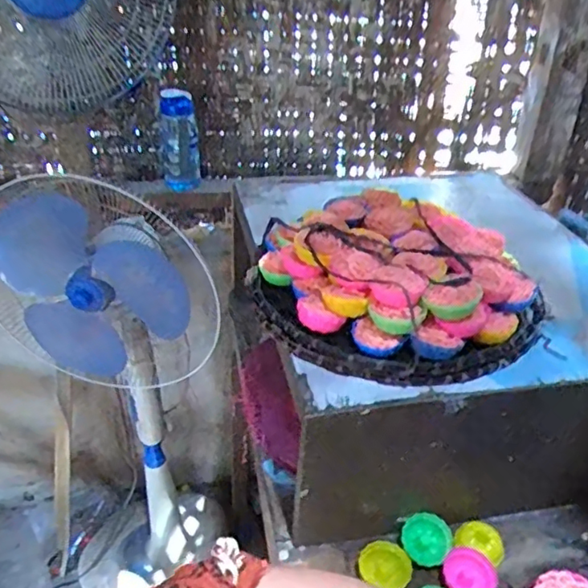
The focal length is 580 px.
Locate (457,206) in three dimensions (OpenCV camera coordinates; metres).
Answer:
(0.291, -0.155, 1.046)

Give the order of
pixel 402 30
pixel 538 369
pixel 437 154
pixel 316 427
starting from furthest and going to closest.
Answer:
pixel 437 154, pixel 402 30, pixel 538 369, pixel 316 427

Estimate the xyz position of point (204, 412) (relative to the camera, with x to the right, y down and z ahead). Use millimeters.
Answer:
(-228, 302, 1484)

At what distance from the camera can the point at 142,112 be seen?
3.977 feet

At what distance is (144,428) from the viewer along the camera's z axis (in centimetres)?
123.9

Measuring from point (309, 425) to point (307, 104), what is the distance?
873 millimetres

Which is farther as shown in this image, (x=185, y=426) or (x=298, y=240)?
(x=185, y=426)

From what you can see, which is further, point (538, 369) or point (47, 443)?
point (47, 443)

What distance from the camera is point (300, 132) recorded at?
1322 millimetres

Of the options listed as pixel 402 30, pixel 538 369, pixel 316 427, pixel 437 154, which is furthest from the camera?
pixel 437 154

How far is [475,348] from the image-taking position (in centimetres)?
64.5

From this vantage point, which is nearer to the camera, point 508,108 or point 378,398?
point 378,398

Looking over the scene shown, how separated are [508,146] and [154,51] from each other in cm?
82.0

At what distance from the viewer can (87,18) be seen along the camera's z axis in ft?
2.901

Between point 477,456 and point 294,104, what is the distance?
34.05 inches

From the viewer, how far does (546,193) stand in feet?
4.440

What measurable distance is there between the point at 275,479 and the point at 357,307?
1.034 ft

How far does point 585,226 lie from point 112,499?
136.5 centimetres

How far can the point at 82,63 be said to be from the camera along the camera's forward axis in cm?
93.5

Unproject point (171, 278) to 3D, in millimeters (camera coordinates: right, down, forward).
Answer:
(-201, -26, 958)

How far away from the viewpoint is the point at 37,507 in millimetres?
1619

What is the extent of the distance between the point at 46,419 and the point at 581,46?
4.723 ft

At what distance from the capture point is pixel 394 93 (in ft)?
4.225
